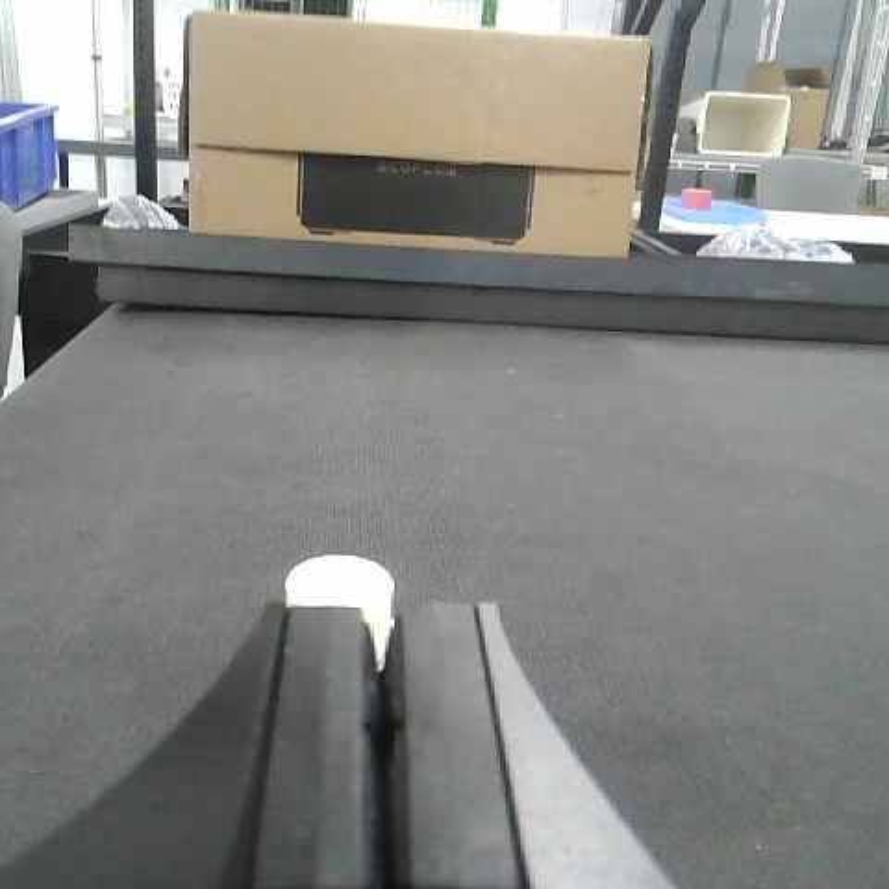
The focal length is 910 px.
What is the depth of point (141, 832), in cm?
7.2
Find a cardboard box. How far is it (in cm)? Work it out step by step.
Position in the image: (338, 130)
Edges: (184, 120), (637, 148)
Apparent span = sqrt((637 - 184)**2 + (148 - 120)**2) = 454 px
True span ~ 47.4 cm
Depth = focal length * true span / apparent span = 910 * 47.4 / 454 = 95.0 cm
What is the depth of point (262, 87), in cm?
93.7
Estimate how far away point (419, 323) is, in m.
0.957
